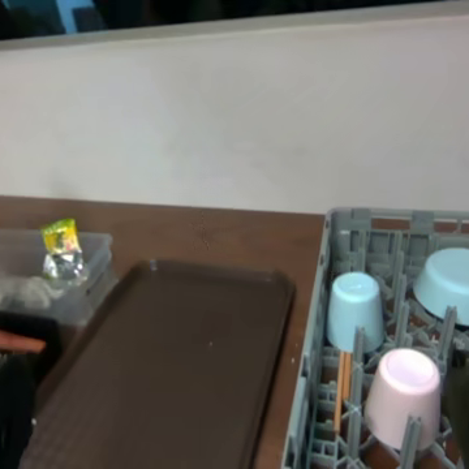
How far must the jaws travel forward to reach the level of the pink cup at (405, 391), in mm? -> 228mm.
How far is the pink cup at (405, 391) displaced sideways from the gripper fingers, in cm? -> Just about 16.5cm right.
